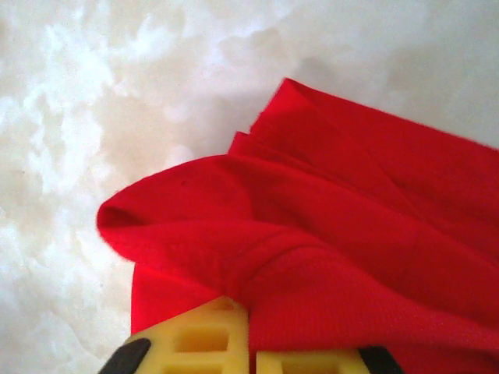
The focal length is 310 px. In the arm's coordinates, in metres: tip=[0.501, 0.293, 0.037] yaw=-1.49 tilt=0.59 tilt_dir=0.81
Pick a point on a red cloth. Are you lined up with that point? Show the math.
Red cloth: at (312, 234)
Going straight down, the gripper lands at: (275, 284)
Gap right in the image: about 0.016 m
Gap up in the image: about 0.021 m
Image right, in the arm's axes = (cos(yaw), sin(yaw)) = (cos(-1.49), sin(-1.49)) = (0.081, -0.997)
Image up, in the arm's axes = (-sin(yaw), cos(yaw)) = (0.997, 0.081)
Move = gap right * image right + gap up * image up = 0.016 * (0.081, -0.997) + 0.021 * (0.997, 0.081) = (0.022, -0.014) m
Goal = tip + move = (0.501, 0.293) + (0.022, -0.014) = (0.523, 0.279) m
Distance to move = sqrt(0.022^2 + (-0.014)^2) = 0.026 m
Lined up (within 0.02 m)? 0.026 >= 0.02, so no
